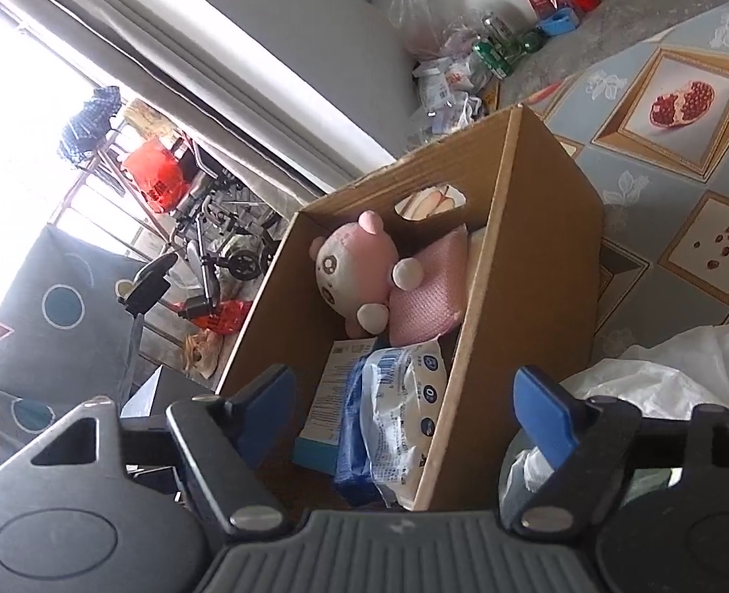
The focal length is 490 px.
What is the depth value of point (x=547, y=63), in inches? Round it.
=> 57 inches.
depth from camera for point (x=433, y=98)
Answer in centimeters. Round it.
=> 171 centimeters.
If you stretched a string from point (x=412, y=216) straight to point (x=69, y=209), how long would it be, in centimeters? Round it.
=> 255 centimeters.
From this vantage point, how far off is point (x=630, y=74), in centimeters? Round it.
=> 40 centimeters.
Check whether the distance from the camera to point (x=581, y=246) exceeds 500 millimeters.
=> No.
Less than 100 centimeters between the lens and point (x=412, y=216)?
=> Yes.
